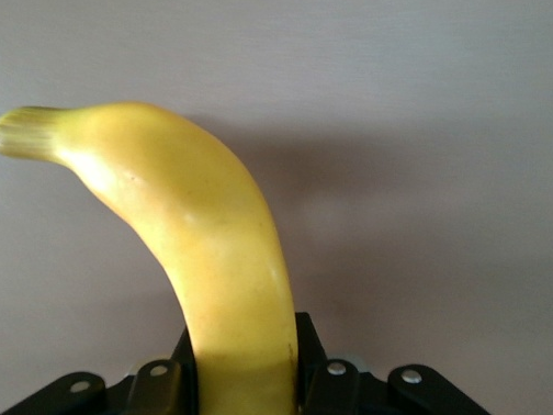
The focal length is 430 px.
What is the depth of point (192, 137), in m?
0.121
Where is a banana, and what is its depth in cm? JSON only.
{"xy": [158, 169], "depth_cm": 11.2}
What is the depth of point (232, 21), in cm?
17.3
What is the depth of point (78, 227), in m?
0.193
